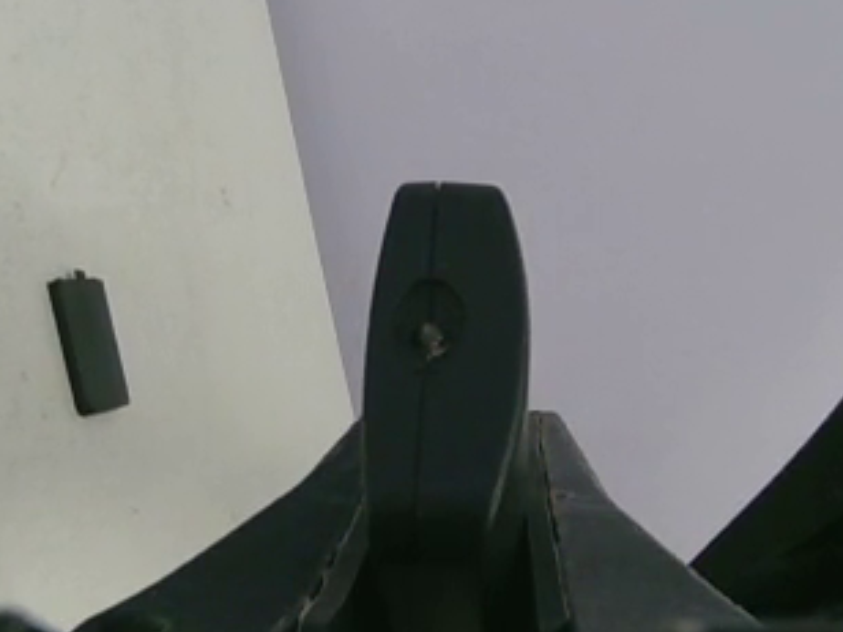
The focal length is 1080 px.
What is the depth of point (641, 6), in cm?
85.5
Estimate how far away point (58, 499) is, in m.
0.40
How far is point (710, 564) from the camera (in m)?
0.19
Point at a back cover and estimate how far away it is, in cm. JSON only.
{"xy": [91, 346], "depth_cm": 44.4}
